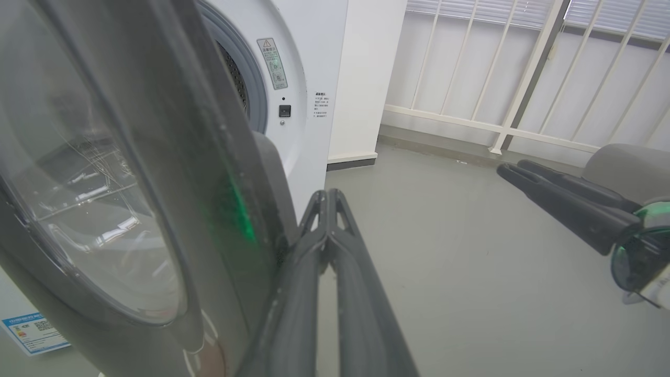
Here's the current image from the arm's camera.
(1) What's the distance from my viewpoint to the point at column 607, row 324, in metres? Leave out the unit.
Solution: 0.687
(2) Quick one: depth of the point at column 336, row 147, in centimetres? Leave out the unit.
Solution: 127.2
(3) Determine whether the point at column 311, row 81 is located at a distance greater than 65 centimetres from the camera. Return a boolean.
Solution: false
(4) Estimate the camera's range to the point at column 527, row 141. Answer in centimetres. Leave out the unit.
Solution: 139.1
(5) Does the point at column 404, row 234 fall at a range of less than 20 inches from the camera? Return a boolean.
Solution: false
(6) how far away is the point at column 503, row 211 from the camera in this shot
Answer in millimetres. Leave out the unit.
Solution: 1154
